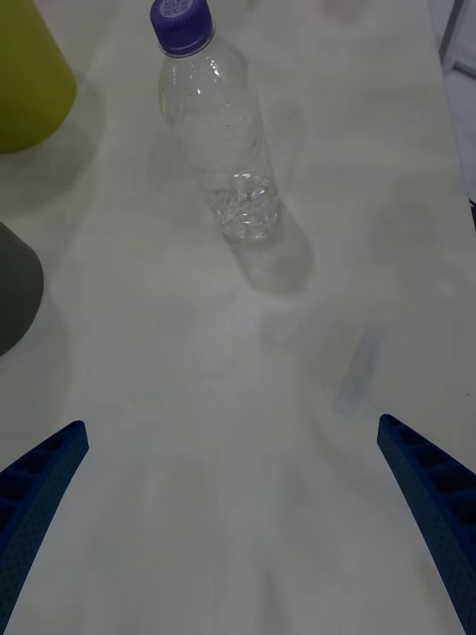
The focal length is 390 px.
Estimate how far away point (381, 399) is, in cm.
31.3
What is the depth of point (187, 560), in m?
0.309
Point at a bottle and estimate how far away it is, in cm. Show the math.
Location: (221, 140)
Opposite edges: (173, 129), (259, 107)
Apparent size = sqrt((259 - 173)^2 + (129 - 107)^2) = 89 px
Real size ≈ 6.1 cm
Distance from the camera = focal length * real size / apparent size = 390 * 6.1 / 89 = 26.7 cm
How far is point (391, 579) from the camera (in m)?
0.276
